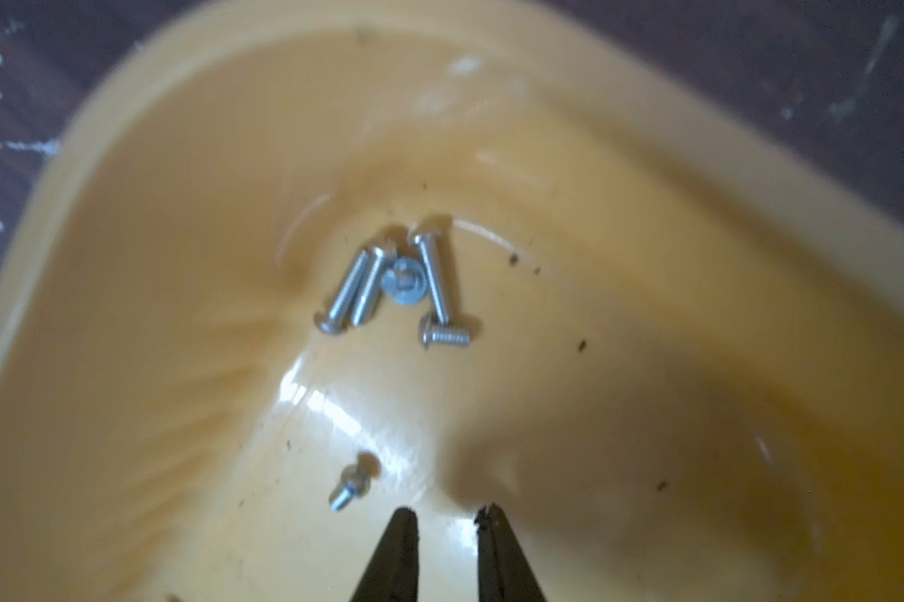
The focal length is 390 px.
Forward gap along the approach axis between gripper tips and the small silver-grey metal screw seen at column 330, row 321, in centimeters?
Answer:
Something like 3.4 cm.
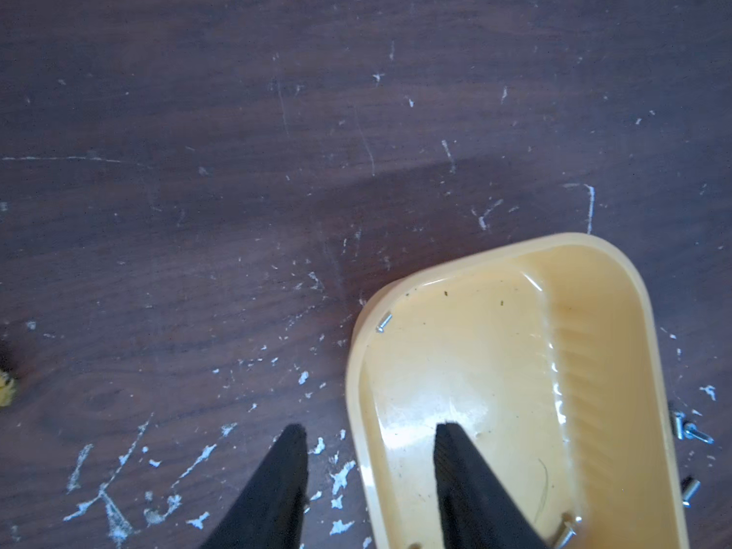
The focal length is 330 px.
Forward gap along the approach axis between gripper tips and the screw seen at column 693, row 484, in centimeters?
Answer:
Something like 9.3 cm.
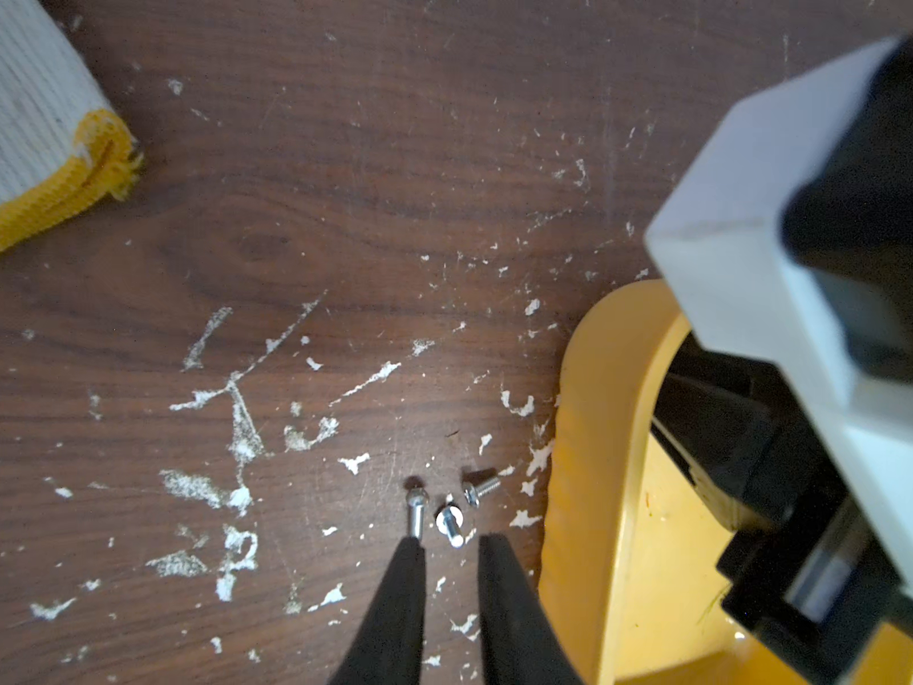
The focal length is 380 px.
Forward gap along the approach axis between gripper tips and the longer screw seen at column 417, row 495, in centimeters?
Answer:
Something like 5.4 cm.
